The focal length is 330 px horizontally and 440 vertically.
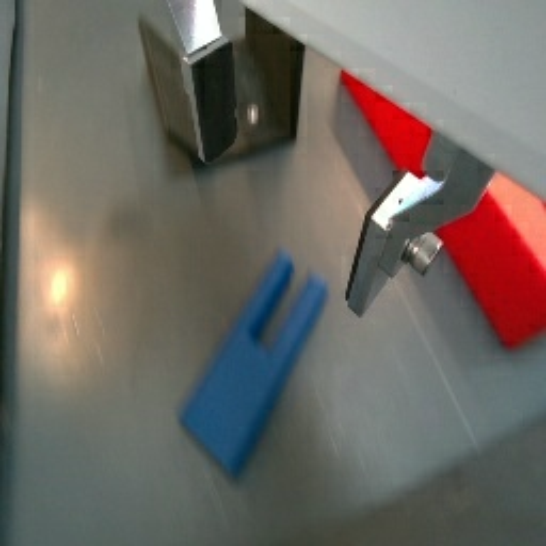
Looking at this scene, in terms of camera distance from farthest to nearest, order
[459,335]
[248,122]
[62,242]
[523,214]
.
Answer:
[248,122] → [62,242] → [459,335] → [523,214]

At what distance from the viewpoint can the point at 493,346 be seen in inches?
8.30

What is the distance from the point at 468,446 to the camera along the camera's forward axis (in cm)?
18.6

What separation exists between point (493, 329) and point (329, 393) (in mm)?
116

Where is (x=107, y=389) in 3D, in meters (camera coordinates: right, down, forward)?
(-0.093, 0.051, 0.194)

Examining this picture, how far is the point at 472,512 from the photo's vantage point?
5.90 inches

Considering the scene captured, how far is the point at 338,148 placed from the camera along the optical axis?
280 millimetres

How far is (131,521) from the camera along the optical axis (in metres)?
0.168

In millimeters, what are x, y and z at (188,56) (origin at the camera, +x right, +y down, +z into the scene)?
(-30, -62, 126)

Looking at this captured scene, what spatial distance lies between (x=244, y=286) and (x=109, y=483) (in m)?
0.114

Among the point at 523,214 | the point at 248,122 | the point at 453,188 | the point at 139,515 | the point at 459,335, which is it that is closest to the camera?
the point at 453,188

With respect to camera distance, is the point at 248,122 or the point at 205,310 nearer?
the point at 205,310

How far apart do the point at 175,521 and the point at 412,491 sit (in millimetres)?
121

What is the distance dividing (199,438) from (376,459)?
0.317 feet

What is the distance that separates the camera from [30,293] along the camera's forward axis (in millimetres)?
219

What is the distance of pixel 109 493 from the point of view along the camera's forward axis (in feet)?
0.565

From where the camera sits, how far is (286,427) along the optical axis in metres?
0.188

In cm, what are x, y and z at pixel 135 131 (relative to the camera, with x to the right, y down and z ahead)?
(-11.2, -9.1, 28.3)

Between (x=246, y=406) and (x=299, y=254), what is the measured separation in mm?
93

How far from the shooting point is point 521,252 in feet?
0.611

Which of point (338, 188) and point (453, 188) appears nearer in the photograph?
point (453, 188)

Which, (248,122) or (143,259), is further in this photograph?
(248,122)

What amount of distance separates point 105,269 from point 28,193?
8.9 cm
